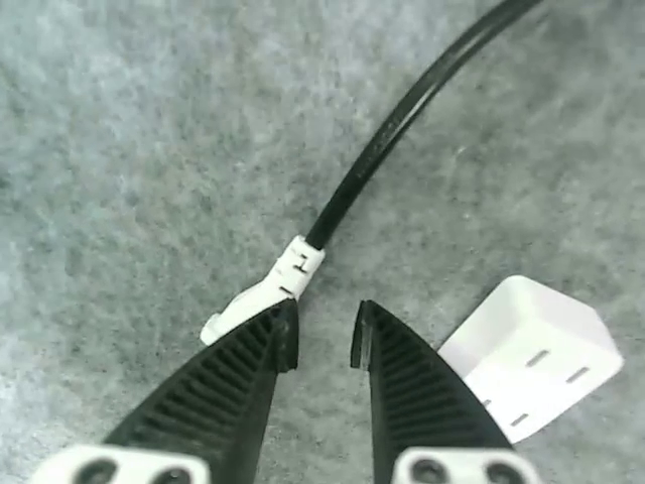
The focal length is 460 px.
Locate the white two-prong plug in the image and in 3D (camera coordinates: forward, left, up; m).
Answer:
(260, 292), at (0.134, 0.017, -0.016)

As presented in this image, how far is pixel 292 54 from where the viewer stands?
0.112 meters

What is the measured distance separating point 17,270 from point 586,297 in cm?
17.1

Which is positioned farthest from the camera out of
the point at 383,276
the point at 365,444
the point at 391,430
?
the point at 365,444

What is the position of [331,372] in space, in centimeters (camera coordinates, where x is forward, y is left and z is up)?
(14.9, -0.4, -4.4)

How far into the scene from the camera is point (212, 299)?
5.51 inches

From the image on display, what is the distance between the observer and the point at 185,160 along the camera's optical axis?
0.405 feet

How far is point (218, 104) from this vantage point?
11.8cm

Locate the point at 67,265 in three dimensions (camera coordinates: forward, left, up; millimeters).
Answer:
(137, 75, -9)

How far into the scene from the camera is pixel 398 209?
4.99 inches

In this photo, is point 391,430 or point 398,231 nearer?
point 391,430

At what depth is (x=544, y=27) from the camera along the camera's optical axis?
4.18 inches

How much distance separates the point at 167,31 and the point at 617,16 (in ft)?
0.345

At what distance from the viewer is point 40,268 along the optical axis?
0.455 feet

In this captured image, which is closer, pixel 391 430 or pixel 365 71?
pixel 391 430

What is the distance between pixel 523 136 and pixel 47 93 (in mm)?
122

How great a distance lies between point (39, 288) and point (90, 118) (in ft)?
0.192

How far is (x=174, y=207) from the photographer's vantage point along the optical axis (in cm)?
12.9
